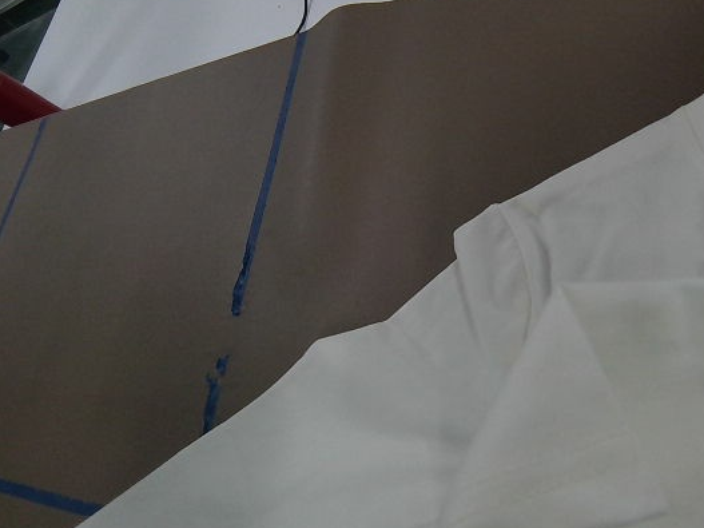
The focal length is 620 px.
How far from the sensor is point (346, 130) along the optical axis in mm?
452

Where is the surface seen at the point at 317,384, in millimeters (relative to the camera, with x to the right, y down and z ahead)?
(-21, 73, 377)

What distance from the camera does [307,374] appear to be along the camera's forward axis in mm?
384

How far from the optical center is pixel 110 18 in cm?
102.1

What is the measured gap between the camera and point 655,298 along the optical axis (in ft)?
0.776

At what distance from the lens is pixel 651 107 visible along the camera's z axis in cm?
32.4

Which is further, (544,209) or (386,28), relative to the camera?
(386,28)

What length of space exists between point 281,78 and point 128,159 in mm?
186

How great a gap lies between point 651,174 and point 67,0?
1172 mm

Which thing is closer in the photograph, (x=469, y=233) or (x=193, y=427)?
(x=469, y=233)

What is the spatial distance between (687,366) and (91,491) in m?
0.405

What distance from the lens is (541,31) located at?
38.6 centimetres

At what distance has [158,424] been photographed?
44.3cm

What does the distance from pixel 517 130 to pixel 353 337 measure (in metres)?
0.160

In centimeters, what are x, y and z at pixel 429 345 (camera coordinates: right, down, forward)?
(4.3, 4.6, 34.4)

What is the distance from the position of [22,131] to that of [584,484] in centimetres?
79.7

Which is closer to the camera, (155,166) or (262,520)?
(262,520)

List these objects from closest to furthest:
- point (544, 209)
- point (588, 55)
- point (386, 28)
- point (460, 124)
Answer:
point (544, 209) → point (588, 55) → point (460, 124) → point (386, 28)

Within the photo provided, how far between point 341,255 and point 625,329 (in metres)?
0.208

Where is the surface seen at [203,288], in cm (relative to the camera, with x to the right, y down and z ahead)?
(-11.2, 1.8, 47.3)

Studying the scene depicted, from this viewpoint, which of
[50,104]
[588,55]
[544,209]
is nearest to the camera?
[544,209]

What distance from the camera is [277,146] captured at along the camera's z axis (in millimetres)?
489

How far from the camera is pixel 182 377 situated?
44.8 centimetres
